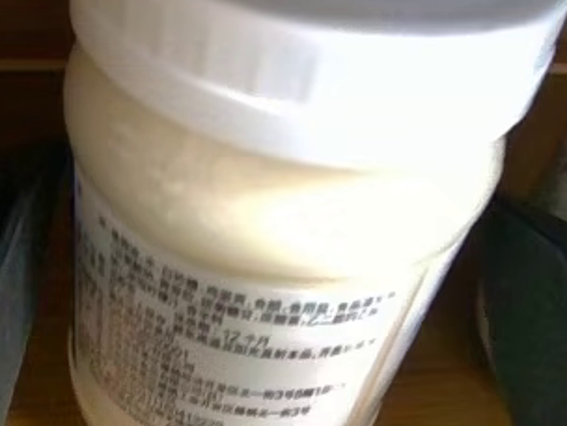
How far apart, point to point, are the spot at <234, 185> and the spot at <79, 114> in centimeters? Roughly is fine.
2
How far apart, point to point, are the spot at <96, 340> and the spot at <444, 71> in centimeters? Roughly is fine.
6
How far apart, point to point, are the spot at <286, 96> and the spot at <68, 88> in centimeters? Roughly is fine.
3
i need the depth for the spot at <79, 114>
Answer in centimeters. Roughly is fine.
8
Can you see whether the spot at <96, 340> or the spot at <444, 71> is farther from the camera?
spot at <96, 340>
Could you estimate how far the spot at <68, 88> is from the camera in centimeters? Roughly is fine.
8
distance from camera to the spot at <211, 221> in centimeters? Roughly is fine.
7
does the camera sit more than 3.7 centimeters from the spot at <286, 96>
yes
